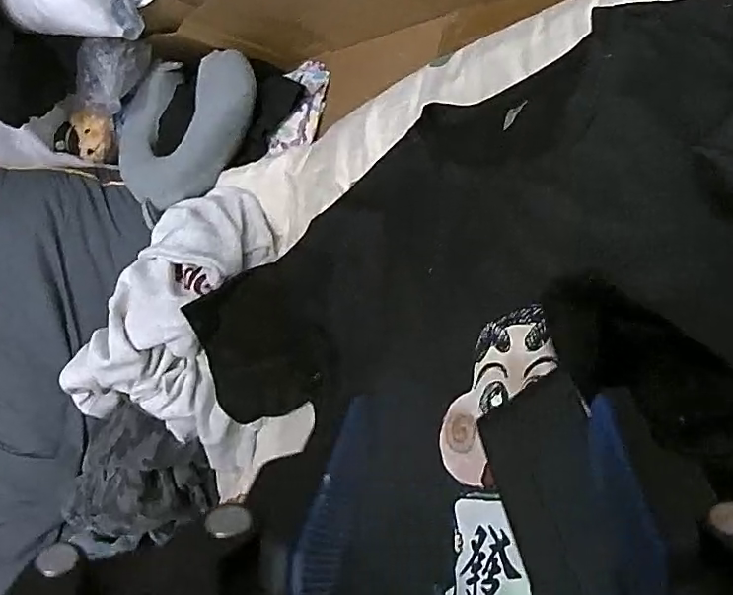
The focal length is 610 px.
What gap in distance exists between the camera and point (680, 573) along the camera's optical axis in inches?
2.59

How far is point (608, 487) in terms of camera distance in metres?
0.090

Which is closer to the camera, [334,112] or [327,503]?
[327,503]

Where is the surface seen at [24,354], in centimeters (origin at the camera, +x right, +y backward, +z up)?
(-59.3, -92.6, -10.8)

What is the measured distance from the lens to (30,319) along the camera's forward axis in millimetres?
933

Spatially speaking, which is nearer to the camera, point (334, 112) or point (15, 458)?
point (334, 112)

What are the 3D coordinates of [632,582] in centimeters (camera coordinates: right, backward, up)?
(3.5, -7.3, -4.1)

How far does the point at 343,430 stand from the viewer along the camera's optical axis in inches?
4.04

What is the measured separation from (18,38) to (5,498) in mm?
721

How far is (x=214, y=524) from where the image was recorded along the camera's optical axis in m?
0.082

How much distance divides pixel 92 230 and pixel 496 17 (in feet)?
2.564

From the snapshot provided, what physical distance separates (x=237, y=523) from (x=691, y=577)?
0.062 metres

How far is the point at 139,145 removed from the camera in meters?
0.875

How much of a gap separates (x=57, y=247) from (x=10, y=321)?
0.508ft

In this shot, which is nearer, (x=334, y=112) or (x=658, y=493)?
(x=658, y=493)

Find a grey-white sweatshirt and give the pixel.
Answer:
(177, 306)

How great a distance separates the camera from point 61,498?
2.987ft

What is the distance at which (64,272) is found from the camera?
0.946 meters

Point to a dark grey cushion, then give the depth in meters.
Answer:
(29, 325), 0.932 meters

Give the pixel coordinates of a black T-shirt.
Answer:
[630, 188]
